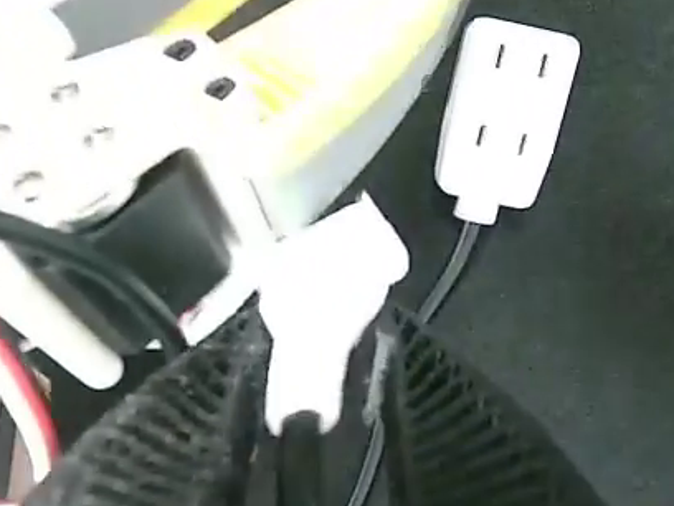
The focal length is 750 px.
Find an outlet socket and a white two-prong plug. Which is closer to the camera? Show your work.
Outlet socket: at (504, 109), depth ~ 21.2 cm
White two-prong plug: at (327, 273), depth ~ 13.0 cm
Compare the depths: 13.0 < 21.2
Answer: white two-prong plug
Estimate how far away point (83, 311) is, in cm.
12.4
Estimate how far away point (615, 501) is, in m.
0.257
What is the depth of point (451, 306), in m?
0.242
